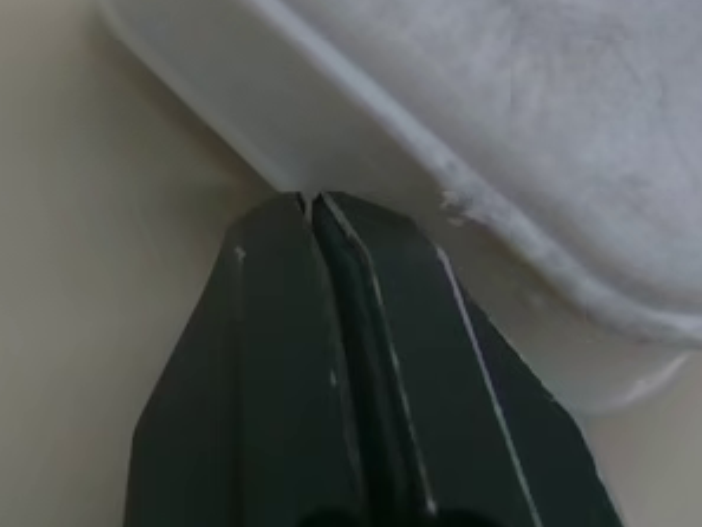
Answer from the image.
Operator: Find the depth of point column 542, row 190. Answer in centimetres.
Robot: About 8.6 centimetres.
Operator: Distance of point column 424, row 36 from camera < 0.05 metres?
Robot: no
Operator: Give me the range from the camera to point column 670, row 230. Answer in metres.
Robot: That's 0.088 metres.
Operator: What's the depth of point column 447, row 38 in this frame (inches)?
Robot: Point column 447, row 38 sits about 3.5 inches away.
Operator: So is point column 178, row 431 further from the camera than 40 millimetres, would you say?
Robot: yes
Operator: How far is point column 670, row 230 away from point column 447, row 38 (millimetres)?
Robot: About 26 millimetres apart.
